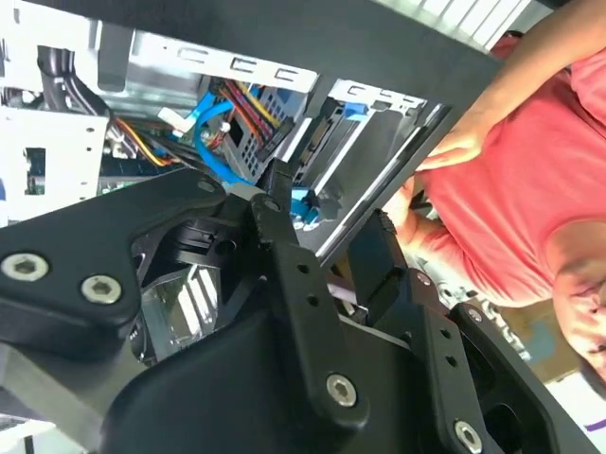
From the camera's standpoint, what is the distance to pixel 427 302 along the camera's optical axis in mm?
114

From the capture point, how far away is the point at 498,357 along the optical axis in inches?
4.06

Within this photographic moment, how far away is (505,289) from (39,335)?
35.38 inches

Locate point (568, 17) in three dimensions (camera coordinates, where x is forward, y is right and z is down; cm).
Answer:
(56.9, 41.0, -31.8)

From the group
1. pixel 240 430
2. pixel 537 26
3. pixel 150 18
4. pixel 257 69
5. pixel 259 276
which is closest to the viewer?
pixel 240 430

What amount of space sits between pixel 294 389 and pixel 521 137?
0.806m

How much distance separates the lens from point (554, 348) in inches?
101.58

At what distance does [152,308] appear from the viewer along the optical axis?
0.483 metres

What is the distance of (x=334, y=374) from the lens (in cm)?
6.8

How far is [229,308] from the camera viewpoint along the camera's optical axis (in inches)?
4.09

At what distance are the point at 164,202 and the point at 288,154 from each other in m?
0.163

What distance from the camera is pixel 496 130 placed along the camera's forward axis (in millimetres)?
759

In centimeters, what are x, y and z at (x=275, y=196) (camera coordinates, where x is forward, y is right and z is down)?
(12.6, -0.9, -0.9)

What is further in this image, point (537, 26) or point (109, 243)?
point (537, 26)

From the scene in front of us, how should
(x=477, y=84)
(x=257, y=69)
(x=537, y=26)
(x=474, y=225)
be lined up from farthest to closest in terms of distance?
(x=474, y=225) → (x=537, y=26) → (x=477, y=84) → (x=257, y=69)

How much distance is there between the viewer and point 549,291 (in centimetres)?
77.3

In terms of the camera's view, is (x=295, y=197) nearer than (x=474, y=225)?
Yes

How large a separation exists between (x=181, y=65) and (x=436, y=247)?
32.19 inches

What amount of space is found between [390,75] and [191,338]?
40.8 cm

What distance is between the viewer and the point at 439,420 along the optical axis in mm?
71

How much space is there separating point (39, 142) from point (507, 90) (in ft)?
1.992

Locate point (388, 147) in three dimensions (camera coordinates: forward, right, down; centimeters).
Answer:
(28.4, 6.6, -5.8)

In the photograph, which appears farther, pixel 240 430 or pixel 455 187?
pixel 455 187
